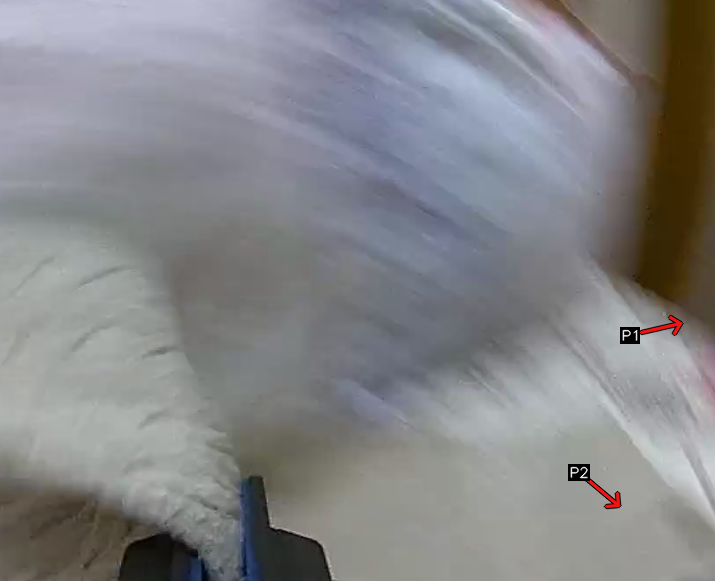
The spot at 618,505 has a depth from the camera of 12.7in.
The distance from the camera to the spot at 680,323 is 23.7in.
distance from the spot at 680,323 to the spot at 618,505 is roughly 15.0in
